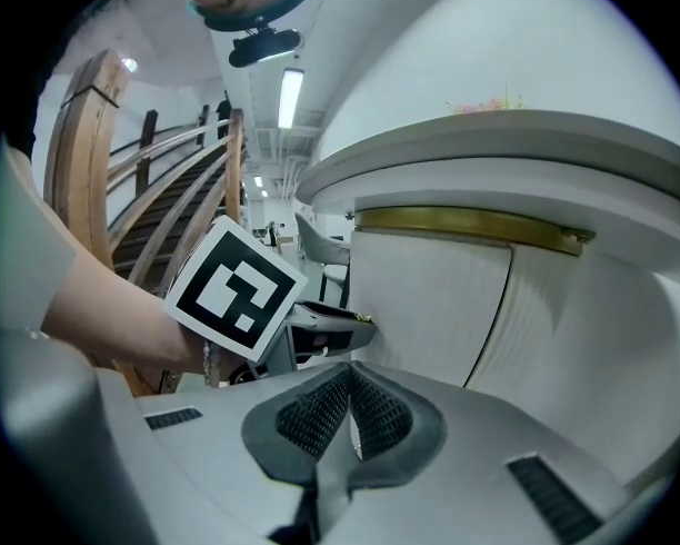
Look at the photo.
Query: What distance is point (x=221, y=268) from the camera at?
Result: Roughly 9.2 cm.
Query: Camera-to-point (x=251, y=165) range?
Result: Roughly 349.5 cm.
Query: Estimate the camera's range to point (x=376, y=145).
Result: Roughly 8.1 cm.
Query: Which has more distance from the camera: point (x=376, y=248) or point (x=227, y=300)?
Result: Point (x=376, y=248).
